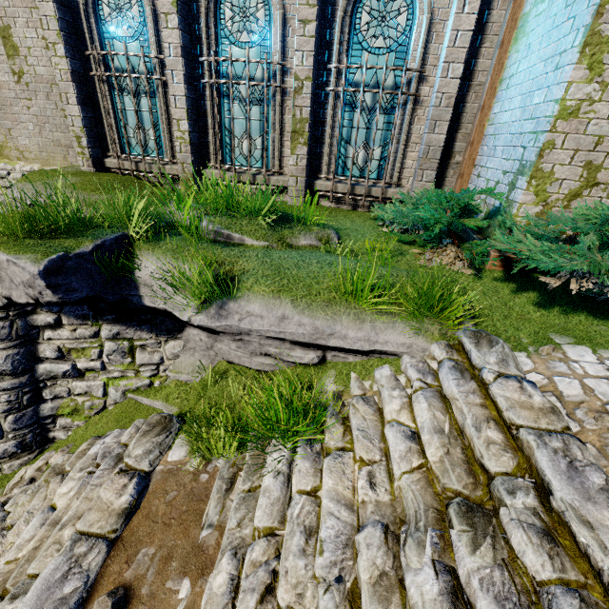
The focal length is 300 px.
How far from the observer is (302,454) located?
3371 mm

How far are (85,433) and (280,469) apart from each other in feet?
13.9

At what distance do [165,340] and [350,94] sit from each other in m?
6.66

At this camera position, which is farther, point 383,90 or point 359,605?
point 383,90

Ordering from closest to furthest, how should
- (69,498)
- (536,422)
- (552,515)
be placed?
(552,515), (536,422), (69,498)

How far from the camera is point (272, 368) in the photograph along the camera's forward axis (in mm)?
4781

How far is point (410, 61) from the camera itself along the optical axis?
643 cm

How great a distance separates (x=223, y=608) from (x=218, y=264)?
378 centimetres

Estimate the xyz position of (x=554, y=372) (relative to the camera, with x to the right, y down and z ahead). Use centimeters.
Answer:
(259, 71, 316)

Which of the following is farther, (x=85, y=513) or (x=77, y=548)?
(x=85, y=513)

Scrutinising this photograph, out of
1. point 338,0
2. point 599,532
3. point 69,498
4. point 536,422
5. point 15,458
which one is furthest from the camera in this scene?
point 338,0

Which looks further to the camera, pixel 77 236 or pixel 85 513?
pixel 77 236

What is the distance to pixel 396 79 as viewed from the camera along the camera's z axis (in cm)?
668

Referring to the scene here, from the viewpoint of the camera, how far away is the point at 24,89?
826 cm

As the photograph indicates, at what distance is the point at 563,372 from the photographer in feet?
10.3

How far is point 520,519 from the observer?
2.10 meters

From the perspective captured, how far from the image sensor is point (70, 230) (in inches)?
176

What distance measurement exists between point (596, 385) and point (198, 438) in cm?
458

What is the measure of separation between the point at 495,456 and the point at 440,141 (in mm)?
6459

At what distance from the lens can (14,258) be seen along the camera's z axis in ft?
11.8

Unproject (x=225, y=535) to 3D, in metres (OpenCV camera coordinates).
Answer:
(-0.81, 2.36, 3.12)

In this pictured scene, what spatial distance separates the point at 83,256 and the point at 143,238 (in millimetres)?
959

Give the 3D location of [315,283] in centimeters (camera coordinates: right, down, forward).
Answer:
(15, -30, 424)
